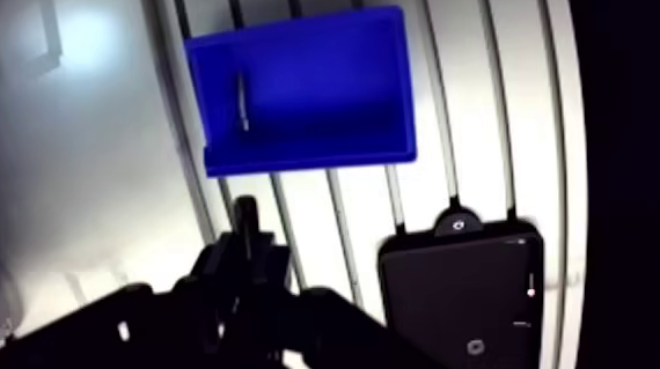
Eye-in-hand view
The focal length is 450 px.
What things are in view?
Blue bin, thin metallic object, black device, grooved surface, dark gripper
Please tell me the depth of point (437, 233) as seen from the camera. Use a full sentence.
Looking through the camera, point (437, 233) is about 370mm away.
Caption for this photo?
A robot gripper near an open bin
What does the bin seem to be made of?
It looks like it's made of plastic.
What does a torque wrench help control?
How tightly a fastener is turned
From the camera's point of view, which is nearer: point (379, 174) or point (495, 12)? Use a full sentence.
In this photo, of point (379, 174) and point (495, 12), the one closer to the camera is point (495, 12).
